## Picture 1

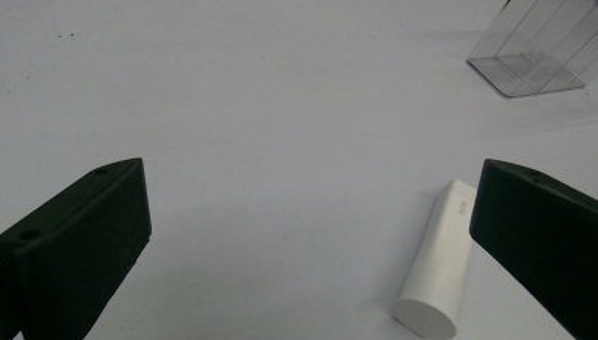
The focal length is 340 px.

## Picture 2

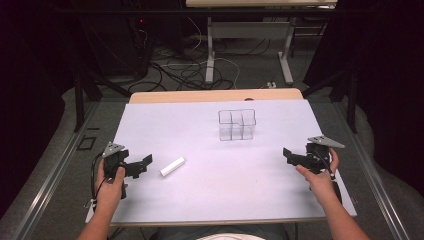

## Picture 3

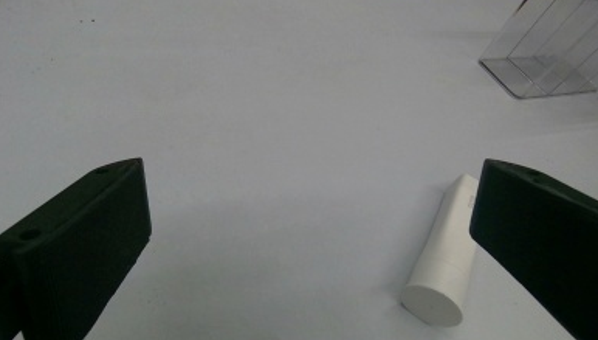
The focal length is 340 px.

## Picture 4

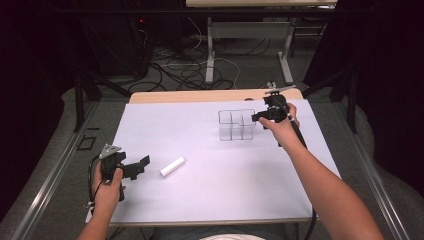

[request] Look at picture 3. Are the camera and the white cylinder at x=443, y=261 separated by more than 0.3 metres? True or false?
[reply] False
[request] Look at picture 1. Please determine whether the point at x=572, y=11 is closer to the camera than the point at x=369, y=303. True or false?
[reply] False
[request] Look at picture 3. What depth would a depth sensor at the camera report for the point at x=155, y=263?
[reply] It's 0.152 metres away.
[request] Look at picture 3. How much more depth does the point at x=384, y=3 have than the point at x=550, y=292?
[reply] 0.301 metres behind.
